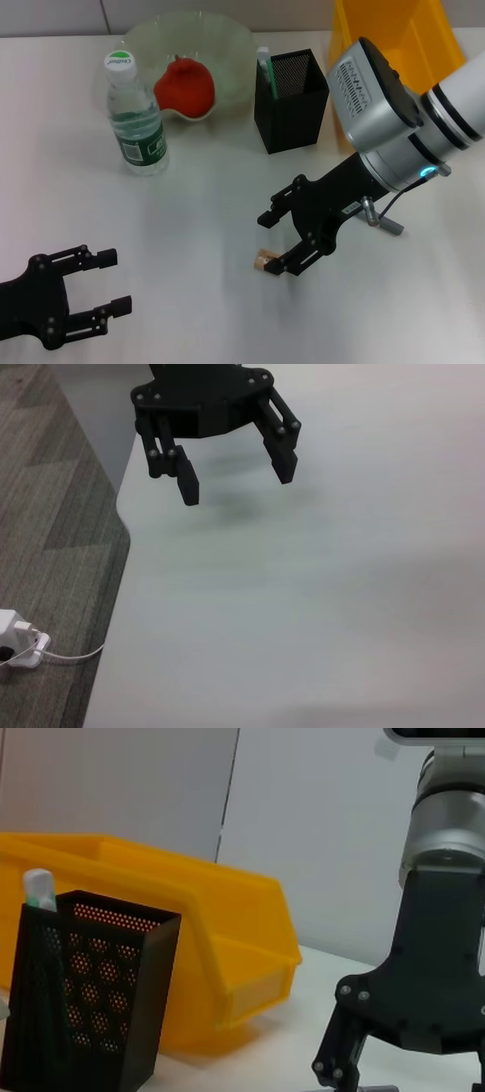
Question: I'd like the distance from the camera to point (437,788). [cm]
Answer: 41.1 centimetres.

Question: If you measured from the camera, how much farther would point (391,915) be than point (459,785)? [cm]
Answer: 54.6 centimetres.

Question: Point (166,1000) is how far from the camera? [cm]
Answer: 48.6 centimetres.

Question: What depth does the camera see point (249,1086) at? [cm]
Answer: 50.3 centimetres.

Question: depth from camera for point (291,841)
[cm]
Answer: 99.4 centimetres.

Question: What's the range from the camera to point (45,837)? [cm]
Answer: 62.0 centimetres.

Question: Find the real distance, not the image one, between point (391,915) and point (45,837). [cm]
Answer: 48.8 centimetres.

